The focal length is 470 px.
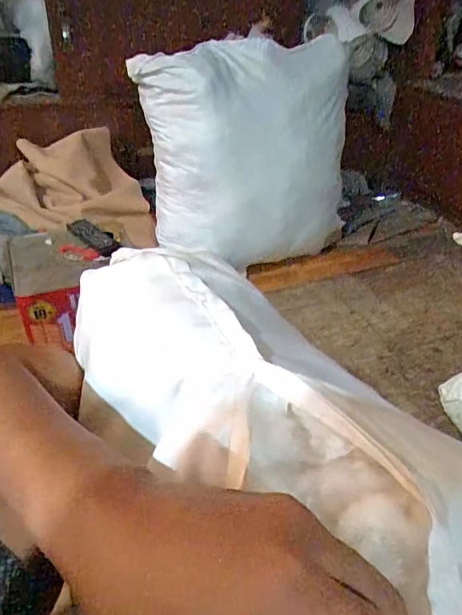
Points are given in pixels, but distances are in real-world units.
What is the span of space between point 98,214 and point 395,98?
87.3cm

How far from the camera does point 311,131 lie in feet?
4.258

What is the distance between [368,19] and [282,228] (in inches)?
22.71

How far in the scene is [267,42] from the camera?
102.4 centimetres

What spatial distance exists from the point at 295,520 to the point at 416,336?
3.465 ft

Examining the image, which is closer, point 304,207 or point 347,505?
point 347,505

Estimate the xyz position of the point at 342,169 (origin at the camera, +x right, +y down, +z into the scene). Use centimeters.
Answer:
(34.2, -42.3, 144.9)

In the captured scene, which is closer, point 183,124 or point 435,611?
point 435,611

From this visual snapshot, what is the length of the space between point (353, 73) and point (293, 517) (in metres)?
1.361

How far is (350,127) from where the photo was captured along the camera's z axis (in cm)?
136.9

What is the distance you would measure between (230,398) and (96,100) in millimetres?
1188

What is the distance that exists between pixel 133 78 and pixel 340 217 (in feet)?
2.316

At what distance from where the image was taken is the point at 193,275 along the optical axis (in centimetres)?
40.1

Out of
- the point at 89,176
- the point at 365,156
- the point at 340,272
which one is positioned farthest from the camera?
the point at 365,156

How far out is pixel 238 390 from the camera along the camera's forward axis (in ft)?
0.911

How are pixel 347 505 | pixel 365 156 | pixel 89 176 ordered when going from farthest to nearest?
pixel 365 156, pixel 89 176, pixel 347 505

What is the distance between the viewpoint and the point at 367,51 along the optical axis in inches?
49.10

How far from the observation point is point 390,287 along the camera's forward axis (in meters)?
1.242

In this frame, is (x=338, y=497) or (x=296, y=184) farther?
(x=296, y=184)

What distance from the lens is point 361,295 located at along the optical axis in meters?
1.226

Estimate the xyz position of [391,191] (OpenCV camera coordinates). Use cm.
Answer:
(49.2, -35.7, 144.9)

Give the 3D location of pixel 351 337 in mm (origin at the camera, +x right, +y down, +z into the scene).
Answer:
(283, 70, 1109)

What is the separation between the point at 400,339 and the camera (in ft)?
3.549
